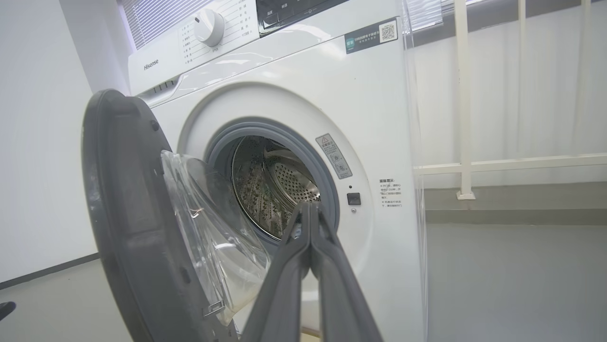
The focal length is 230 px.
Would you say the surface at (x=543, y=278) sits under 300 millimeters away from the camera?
No
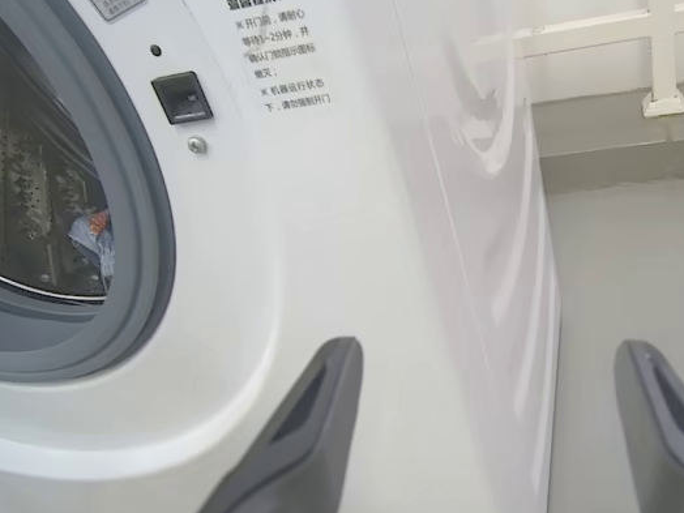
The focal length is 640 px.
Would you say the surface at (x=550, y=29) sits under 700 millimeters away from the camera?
No
